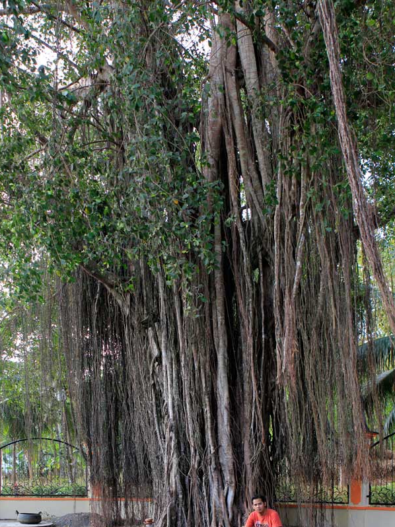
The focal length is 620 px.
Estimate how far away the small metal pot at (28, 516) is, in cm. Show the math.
Edge pixels: (16, 516), (42, 519)
Actual size: about 30.8 cm
Size in pixels = sqrt((42 - 16)^2 + (519 - 516)^2) = 26 px
Depth = focal length * actual size / size in pixels = 620 * 30.8 / 26 = 734.5 cm
